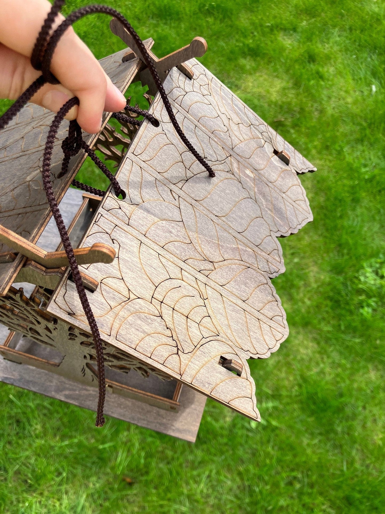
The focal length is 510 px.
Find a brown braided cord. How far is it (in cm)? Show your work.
Position in the image: (70, 254)
Edges: (57, 113), (104, 421)
Apparent size = sqrt((104 - 57)^2 + (421 - 113)^2) = 312 px
Actual size: about 17.0 cm
Depth = focal length * actual size / apparent size = 510 * 17.0 / 312 = 27.8 cm
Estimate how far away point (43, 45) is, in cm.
23.8
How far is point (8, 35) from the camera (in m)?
0.238
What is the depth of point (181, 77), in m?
0.403
